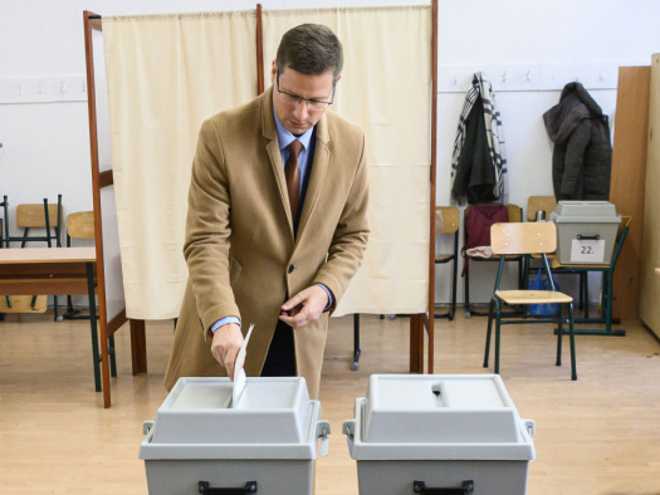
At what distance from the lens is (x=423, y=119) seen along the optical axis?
377cm

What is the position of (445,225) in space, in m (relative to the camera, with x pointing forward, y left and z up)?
(5.60, -0.84, 0.16)

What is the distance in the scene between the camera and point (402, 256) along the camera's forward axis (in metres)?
3.92

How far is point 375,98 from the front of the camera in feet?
12.4

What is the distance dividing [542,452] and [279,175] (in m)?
2.11

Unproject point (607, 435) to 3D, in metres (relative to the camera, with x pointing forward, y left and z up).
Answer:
(3.48, -1.25, -0.85)

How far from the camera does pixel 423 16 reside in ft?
11.9

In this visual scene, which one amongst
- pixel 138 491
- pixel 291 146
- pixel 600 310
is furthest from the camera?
pixel 600 310

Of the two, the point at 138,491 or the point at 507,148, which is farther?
the point at 507,148

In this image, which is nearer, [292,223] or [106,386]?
[292,223]

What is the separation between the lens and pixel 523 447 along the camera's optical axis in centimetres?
133

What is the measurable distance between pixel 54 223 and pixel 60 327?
85cm

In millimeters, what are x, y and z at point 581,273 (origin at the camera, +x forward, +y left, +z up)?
(5612, -1828, -187)

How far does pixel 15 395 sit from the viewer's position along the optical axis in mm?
4109

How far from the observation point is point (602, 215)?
16.1 feet

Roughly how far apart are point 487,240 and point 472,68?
1260 millimetres

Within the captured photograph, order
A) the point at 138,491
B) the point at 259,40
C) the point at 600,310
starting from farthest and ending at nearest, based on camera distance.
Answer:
1. the point at 600,310
2. the point at 259,40
3. the point at 138,491

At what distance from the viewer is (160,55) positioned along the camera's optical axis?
3710mm

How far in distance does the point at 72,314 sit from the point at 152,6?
236 centimetres

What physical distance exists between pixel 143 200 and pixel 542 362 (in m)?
2.46

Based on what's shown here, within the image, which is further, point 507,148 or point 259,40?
point 507,148

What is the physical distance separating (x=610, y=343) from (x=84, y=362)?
3268 mm

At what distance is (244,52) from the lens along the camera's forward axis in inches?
147
